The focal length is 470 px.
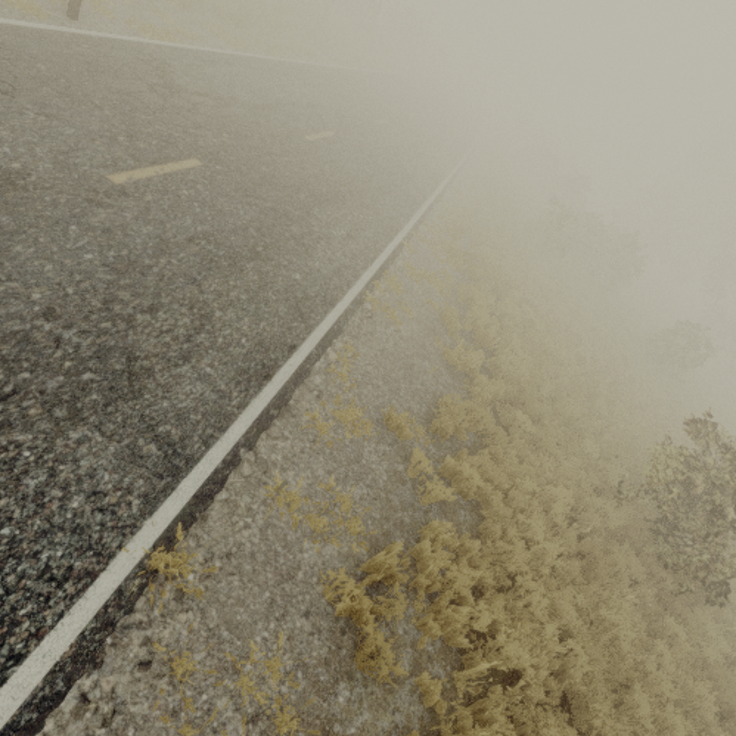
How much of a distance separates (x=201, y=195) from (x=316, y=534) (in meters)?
6.04

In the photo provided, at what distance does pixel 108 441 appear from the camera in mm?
4707

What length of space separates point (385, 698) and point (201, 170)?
28.4 feet

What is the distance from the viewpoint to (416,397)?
28.3 feet

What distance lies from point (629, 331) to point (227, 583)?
969 inches

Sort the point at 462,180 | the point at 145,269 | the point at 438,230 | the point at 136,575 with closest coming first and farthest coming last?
the point at 136,575 < the point at 145,269 < the point at 438,230 < the point at 462,180

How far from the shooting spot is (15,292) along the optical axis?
16.9ft

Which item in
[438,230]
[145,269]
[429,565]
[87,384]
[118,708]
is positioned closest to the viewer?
[118,708]

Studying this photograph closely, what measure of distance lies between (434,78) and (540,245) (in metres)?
32.5

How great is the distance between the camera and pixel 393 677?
177 inches

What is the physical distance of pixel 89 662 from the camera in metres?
3.69

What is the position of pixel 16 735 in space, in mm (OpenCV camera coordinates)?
(-2253, 2382, 3216)

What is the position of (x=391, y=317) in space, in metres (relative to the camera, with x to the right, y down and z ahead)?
(0.54, -1.05, 9.98)

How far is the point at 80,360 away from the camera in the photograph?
200 inches

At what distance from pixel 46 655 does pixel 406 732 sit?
330 centimetres

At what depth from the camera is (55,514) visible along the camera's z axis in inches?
161

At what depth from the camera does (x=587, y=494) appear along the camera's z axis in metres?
9.25

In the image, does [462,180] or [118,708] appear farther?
[462,180]

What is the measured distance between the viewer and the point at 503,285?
49.4 ft

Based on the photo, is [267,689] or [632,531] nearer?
[267,689]
